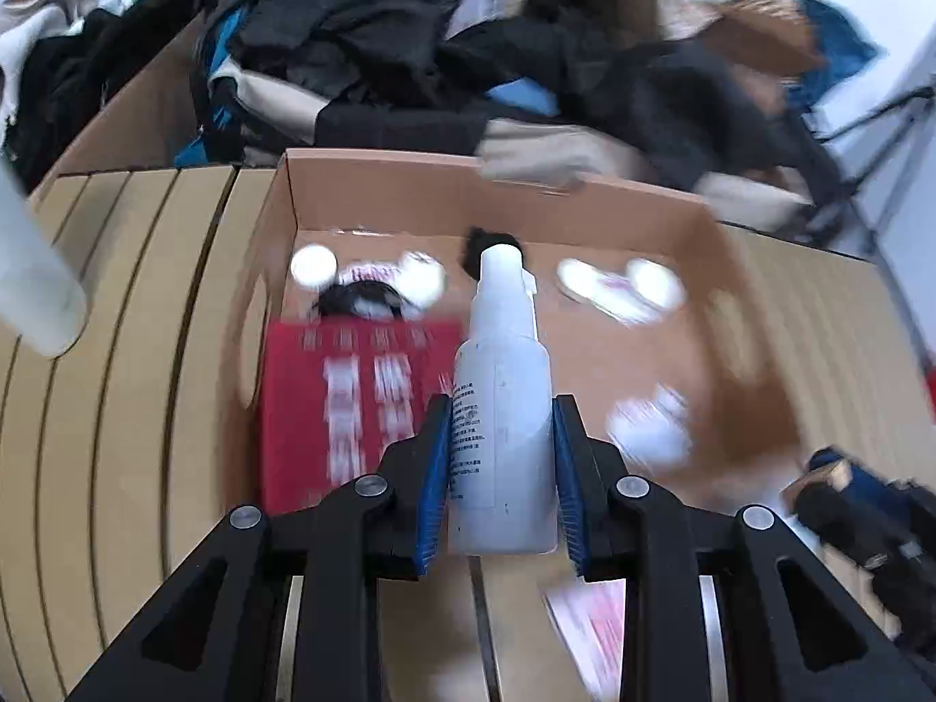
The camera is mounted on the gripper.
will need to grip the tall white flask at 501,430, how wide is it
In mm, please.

27 millimetres

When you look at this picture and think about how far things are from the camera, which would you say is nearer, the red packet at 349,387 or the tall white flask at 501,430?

the tall white flask

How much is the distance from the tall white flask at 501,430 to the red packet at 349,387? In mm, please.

116 millimetres

